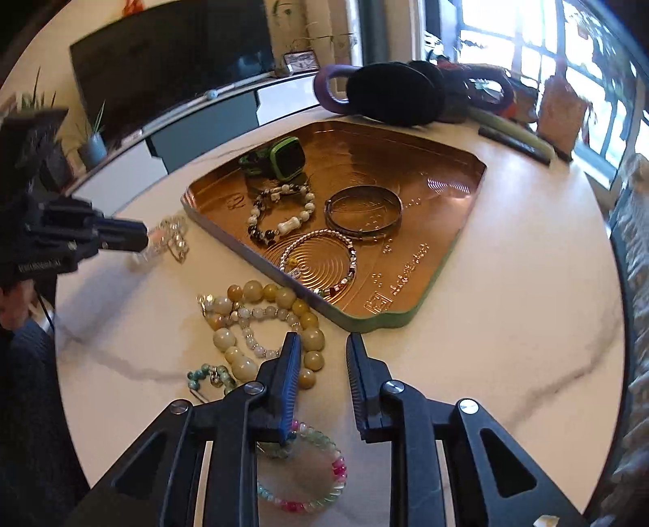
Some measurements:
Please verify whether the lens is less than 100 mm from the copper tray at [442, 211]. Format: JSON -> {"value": false}
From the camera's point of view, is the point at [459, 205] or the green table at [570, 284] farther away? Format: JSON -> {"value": null}
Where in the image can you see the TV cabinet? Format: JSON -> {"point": [195, 122]}
